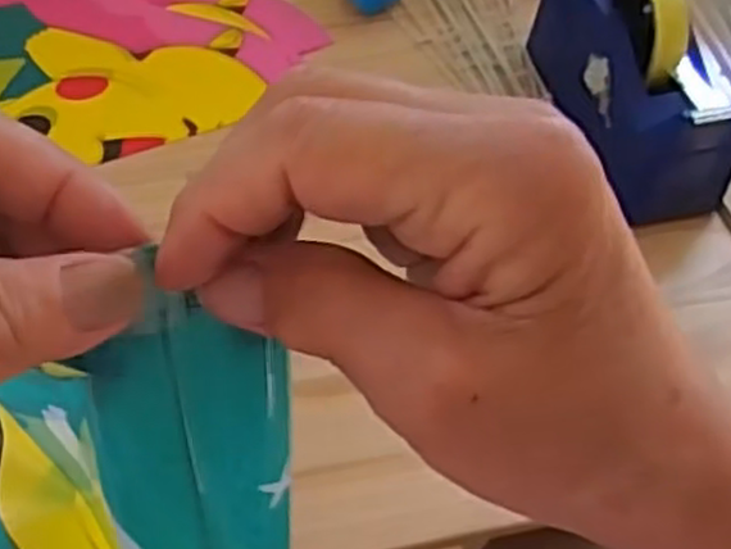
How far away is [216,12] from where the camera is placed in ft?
2.671

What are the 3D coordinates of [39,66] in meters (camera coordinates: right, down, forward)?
(-0.285, -0.183, 0.763)

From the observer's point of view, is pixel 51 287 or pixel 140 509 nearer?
pixel 51 287

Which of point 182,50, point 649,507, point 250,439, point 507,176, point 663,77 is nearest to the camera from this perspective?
point 507,176

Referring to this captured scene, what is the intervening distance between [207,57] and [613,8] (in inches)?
12.59

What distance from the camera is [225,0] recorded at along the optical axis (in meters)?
0.822

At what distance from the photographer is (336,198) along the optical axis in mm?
171

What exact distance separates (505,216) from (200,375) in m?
0.093

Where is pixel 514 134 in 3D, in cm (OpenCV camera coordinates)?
(2.5, -2.5, 16.8)

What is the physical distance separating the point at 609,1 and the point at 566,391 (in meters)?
0.576

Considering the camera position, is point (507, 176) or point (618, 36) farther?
point (618, 36)

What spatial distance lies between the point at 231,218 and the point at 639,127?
1.719 ft

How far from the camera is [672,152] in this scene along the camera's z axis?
645 millimetres

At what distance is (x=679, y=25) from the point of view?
25.68 inches

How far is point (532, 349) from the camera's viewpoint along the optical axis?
171 mm

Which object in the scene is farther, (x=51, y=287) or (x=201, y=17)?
(x=201, y=17)

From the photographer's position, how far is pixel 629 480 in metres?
0.183

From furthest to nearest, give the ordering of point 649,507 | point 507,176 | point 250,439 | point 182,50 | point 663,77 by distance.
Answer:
point 182,50 > point 663,77 > point 250,439 > point 649,507 > point 507,176

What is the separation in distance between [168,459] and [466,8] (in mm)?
665

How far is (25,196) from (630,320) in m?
0.125

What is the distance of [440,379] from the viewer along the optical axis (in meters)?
0.171

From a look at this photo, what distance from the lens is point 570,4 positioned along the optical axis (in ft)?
2.367

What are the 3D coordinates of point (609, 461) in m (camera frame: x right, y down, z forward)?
(0.045, 0.036, 0.180)
